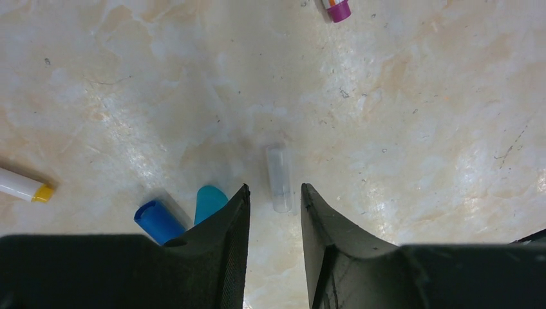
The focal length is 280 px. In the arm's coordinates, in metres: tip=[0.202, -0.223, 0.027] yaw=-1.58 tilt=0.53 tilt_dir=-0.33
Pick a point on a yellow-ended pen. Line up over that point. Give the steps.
Yellow-ended pen: at (22, 187)
Spot straight below the gripper: (272, 177)
Offset right in the image ≈ -0.124 m
Offset up in the image ≈ 0.009 m, after correcting for the viewing angle (in raw pixels, the point is below the landing spot)
Image right, in the arm's axes = (cos(yaw), sin(yaw)) = (cos(-1.58), sin(-1.58)) = (-0.009, -1.000)
Image up, in the arm's axes = (-sin(yaw), cos(yaw)) = (1.000, -0.009)
Move = offset right × image right + offset up × image up = -0.124 × (-0.009, -1.000) + 0.009 × (1.000, -0.009) = (0.010, 0.124) m
Target = tip + move = (0.202, -0.223) + (0.010, 0.124) = (0.212, -0.099) m
Length of the move = √(0.010² + 0.124²) = 0.124 m
Lined up before the move (within 0.02 m)? 0.124 ≥ 0.02, so no
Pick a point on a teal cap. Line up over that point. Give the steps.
Teal cap: at (209, 201)
Spot straight below the gripper: (272, 177)
Offset right in the image ≈ -0.037 m
Offset up in the image ≈ -0.006 m
Image right, in the arm's axes = (cos(yaw), sin(yaw)) = (cos(-1.58), sin(-1.58)) = (-0.009, -1.000)
Image up, in the arm's axes = (-sin(yaw), cos(yaw)) = (1.000, -0.009)
Move = offset right × image right + offset up × image up = -0.037 × (-0.009, -1.000) + (-0.006) × (1.000, -0.009) = (-0.006, 0.037) m
Target = tip + move = (0.202, -0.223) + (-0.006, 0.037) = (0.196, -0.186) m
Length of the move = √((-0.006)² + 0.037²) = 0.037 m
Lined up before the move (within 0.02 m)? 0.037 ≥ 0.02, so no
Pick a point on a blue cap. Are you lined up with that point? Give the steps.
Blue cap: at (157, 221)
Spot straight below the gripper: (272, 177)
Offset right in the image ≈ -0.065 m
Offset up in the image ≈ -0.016 m
Image right, in the arm's axes = (cos(yaw), sin(yaw)) = (cos(-1.58), sin(-1.58)) = (-0.009, -1.000)
Image up, in the arm's axes = (-sin(yaw), cos(yaw)) = (1.000, -0.009)
Move = offset right × image right + offset up × image up = -0.065 × (-0.009, -1.000) + (-0.016) × (1.000, -0.009) = (-0.015, 0.065) m
Target = tip + move = (0.202, -0.223) + (-0.015, 0.065) = (0.187, -0.158) m
Length of the move = √((-0.015)² + 0.065²) = 0.067 m
Lined up (within 0.02 m)? 0.067 ≥ 0.02, so no
